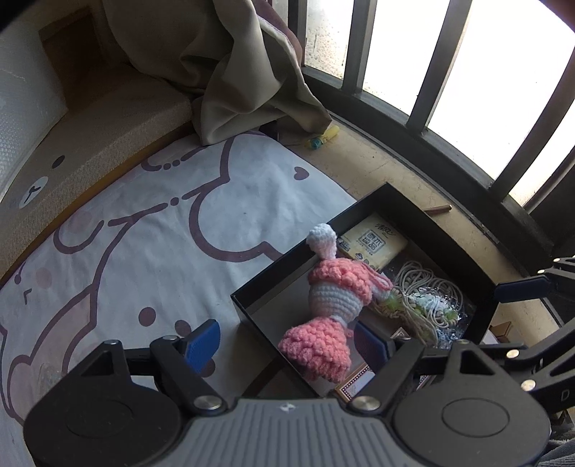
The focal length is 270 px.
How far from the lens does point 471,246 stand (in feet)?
1.204

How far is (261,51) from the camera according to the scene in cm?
26.2

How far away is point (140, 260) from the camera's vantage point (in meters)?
0.279

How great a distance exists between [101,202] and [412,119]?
46.5 cm

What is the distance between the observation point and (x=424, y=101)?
0.901 ft

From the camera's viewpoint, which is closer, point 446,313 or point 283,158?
point 446,313

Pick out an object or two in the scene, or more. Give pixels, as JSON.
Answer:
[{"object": "barred window", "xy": [449, 72]}]

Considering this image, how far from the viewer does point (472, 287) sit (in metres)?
0.235

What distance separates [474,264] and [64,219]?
537 millimetres

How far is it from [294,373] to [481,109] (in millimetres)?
377

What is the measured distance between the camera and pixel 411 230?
0.271 m

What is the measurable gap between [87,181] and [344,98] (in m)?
0.412

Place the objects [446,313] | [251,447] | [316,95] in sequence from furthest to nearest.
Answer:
[316,95], [446,313], [251,447]

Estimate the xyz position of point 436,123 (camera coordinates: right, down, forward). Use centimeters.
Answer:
(21.8, -20.3, 30.9)

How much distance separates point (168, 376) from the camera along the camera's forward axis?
0.235ft

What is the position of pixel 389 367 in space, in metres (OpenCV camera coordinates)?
(0.032, 0.033, 0.076)

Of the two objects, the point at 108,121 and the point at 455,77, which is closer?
the point at 455,77

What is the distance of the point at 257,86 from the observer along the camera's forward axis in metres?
0.310
